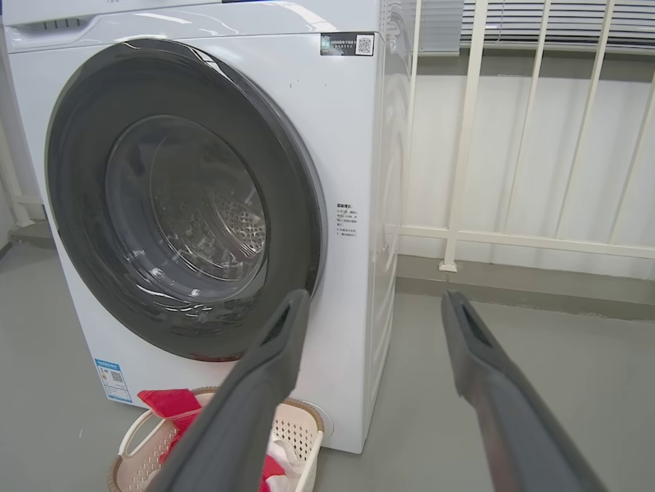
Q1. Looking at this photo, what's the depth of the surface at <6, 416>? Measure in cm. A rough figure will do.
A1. 78 cm

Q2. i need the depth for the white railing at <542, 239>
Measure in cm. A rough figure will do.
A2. 126 cm

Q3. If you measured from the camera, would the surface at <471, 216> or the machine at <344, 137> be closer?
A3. the machine at <344, 137>

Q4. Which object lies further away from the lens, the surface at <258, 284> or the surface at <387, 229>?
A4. the surface at <387, 229>

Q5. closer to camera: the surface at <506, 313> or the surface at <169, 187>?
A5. the surface at <169, 187>

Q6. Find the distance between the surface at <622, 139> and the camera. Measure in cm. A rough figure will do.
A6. 115 cm

